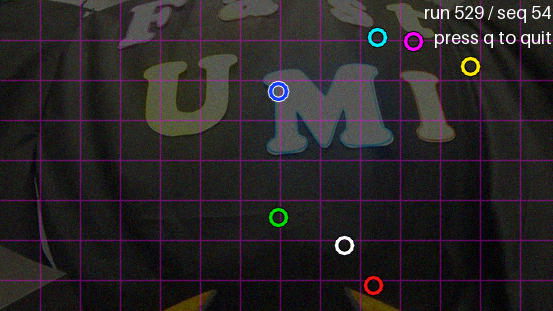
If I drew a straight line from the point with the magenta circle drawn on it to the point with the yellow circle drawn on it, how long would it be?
around 25.4 cm

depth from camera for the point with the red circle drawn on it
around 60.2 cm

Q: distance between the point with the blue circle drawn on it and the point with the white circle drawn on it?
around 53.7 cm

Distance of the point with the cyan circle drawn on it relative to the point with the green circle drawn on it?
around 79.4 cm

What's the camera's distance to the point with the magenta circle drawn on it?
around 78.2 cm

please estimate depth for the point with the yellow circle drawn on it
around 70.5 cm

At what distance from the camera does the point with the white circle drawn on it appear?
around 62.3 cm

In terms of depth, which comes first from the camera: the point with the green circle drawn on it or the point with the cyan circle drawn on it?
the point with the green circle drawn on it

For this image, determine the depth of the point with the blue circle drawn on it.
around 72.4 cm

